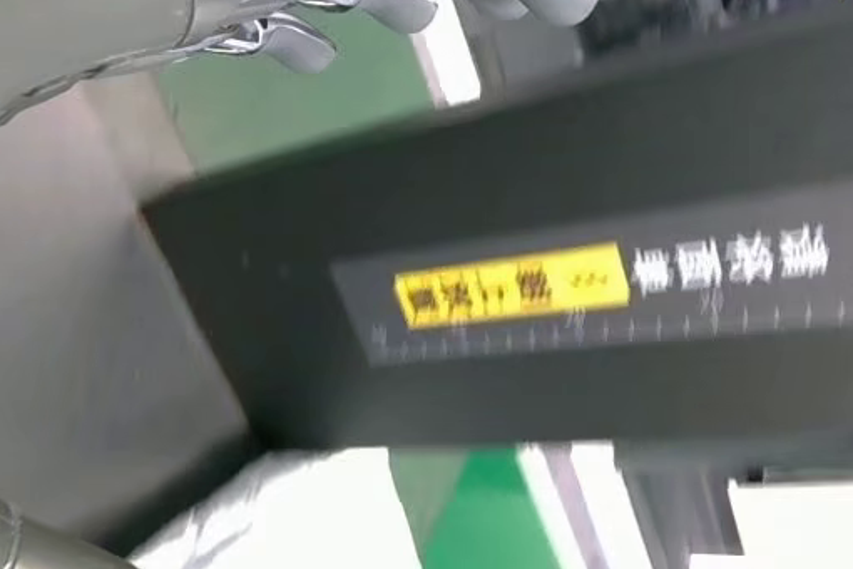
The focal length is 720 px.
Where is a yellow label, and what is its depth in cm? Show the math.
Location: (557, 281)
Edges: (399, 298), (624, 274)
Size in the image = √((624 - 399)² + (298 - 274)²) = 226 px
Physical size ≈ 9.3 cm
Depth = focal length × physical size / size in the image = 720 × 9.3 / 226 = 29.6 cm
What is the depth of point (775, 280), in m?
0.239
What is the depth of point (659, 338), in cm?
26.4
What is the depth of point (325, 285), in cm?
31.6
